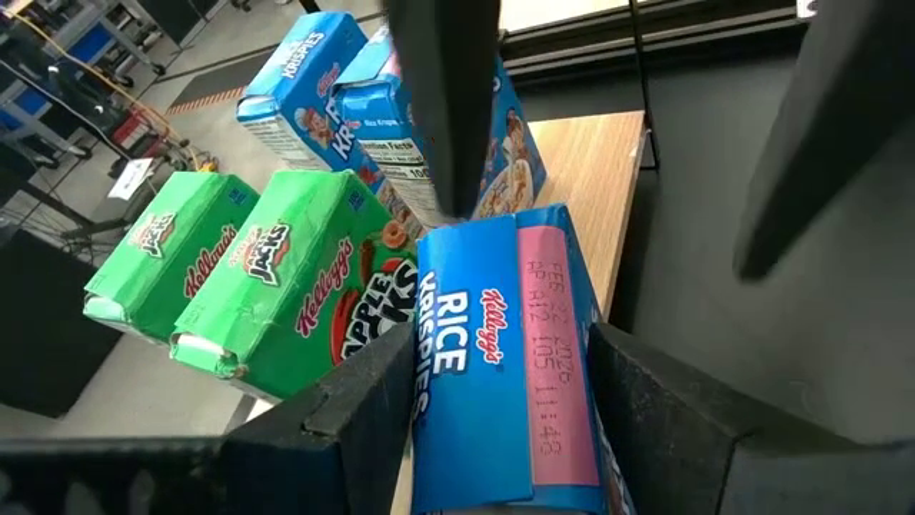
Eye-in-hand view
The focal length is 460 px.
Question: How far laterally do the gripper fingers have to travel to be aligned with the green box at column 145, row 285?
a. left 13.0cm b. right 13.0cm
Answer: a

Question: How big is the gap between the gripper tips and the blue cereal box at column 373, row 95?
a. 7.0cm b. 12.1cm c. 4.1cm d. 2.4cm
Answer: b

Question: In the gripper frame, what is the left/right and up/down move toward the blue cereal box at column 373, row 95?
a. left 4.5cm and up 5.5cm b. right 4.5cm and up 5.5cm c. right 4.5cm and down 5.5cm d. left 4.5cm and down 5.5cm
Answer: a

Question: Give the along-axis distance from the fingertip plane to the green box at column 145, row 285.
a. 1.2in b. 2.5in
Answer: b

